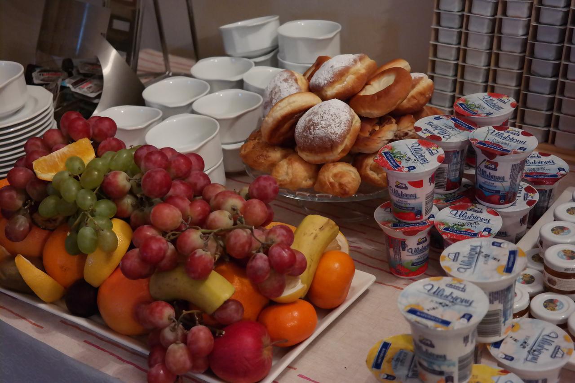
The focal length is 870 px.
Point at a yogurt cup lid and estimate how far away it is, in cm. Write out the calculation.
Position in the image: (443, 303)
Endpoints: (397, 301), (488, 305)
Size in the image = sqrt((488 - 397)**2 + (305 - 301)**2) = 91 px
Physical size ~ 7.5 cm
Depth = focal length * physical size / size in the image = 870 * 7.5 / 91 = 71.7 cm
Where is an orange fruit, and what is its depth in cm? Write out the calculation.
Position in the image: (123, 302)
Endpoints: (119, 267), (124, 335)
Size in the image = sqrt((124 - 119)**2 + (335 - 267)**2) = 68 px
Physical size ~ 7.0 cm
Depth = focal length * physical size / size in the image = 870 * 7.0 / 68 = 89.6 cm
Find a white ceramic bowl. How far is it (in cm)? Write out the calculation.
Position in the image: (189, 136)
Endpoints: (151, 128), (221, 143)
Size in the image = sqrt((221 - 151)**2 + (143 - 128)**2) = 72 px
Physical size ~ 9.8 cm
Depth = focal length * physical size / size in the image = 870 * 9.8 / 72 = 118.4 cm
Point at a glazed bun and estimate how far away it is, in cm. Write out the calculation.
Position in the image: (342, 76)
Endpoints: (311, 90), (375, 61)
Size in the image = sqrt((375 - 311)**2 + (90 - 61)**2) = 70 px
Physical size ~ 8.9 cm
Depth = focal length * physical size / size in the image = 870 * 8.9 / 70 = 110.6 cm
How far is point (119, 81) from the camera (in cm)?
135.8
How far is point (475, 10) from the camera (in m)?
1.168
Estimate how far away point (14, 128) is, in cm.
116.3
